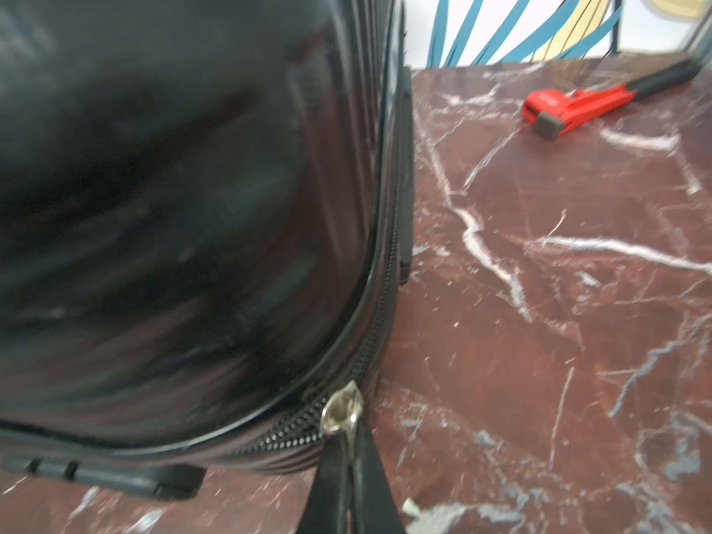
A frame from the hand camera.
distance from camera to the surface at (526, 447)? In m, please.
0.176 metres
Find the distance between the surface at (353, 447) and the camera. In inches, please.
3.2 inches
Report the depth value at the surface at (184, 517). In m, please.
0.171 metres
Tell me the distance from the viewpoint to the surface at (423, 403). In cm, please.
19.4 centimetres
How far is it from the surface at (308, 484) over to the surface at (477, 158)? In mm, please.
315 millimetres
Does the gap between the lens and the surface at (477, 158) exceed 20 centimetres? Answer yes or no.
yes
